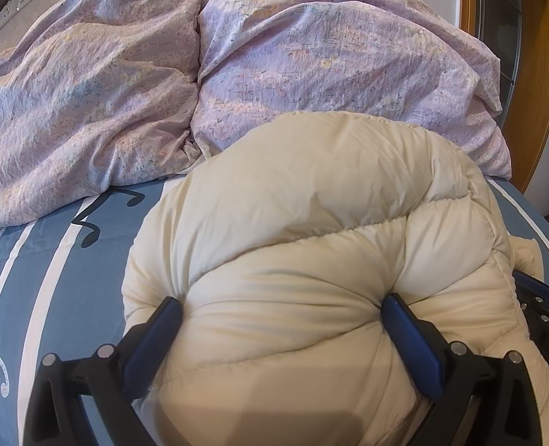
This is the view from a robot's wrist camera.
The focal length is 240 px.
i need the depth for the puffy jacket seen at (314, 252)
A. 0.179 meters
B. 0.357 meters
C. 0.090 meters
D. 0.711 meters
C. 0.090 meters

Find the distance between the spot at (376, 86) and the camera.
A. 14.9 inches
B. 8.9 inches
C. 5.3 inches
B. 8.9 inches

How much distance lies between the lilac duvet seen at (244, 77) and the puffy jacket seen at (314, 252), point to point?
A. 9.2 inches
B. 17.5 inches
A. 9.2 inches

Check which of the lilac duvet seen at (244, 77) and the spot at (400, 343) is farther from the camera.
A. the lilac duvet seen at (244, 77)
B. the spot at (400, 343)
A. the lilac duvet seen at (244, 77)

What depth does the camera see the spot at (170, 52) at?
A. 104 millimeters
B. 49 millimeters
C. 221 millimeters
C. 221 millimeters

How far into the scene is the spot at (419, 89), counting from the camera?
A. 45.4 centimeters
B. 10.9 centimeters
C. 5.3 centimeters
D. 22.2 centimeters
D. 22.2 centimeters

